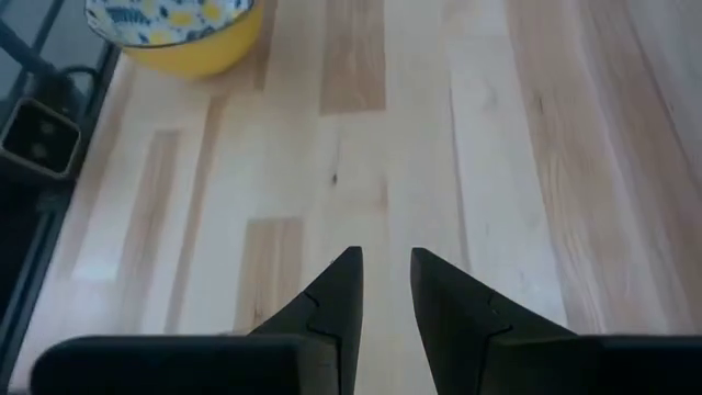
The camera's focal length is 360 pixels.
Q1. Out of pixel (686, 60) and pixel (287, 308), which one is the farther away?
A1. Pixel (686, 60)

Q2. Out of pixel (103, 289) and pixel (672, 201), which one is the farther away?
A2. Pixel (103, 289)

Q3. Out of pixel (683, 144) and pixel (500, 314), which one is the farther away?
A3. Pixel (683, 144)

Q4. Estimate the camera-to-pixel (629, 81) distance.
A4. 217 mm

